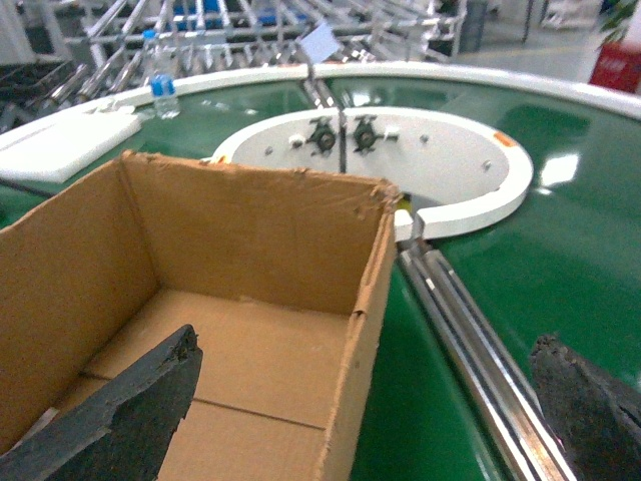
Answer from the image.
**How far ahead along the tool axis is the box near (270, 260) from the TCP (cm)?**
roughly 32.3 centimeters

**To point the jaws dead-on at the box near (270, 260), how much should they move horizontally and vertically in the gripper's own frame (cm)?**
left 7.7 centimeters and down 17.7 centimeters

